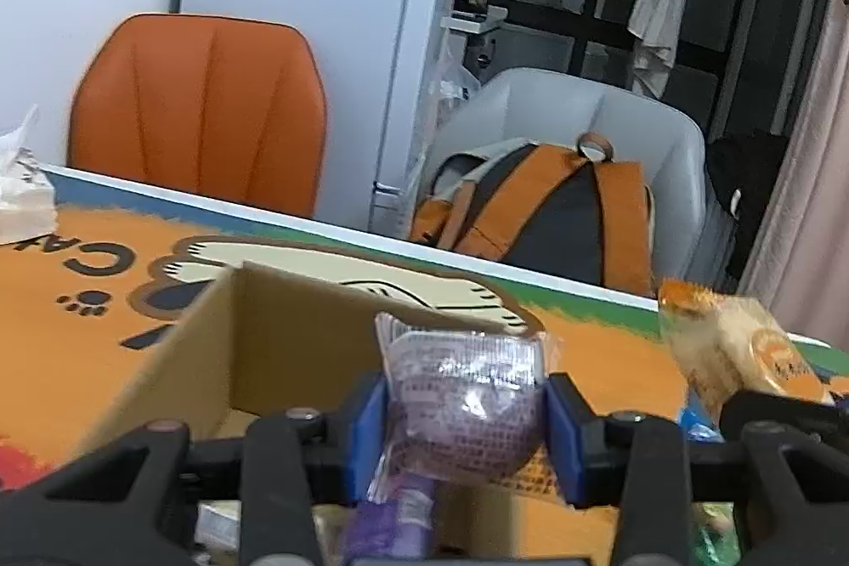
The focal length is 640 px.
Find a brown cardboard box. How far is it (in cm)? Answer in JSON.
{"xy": [263, 343], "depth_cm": 33.5}
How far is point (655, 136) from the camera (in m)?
0.998
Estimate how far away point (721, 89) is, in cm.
317.2
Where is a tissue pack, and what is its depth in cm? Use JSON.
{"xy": [8, 197], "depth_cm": 45.7}
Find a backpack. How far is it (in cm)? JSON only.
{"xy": [528, 205], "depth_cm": 92.0}
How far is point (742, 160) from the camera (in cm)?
180.8
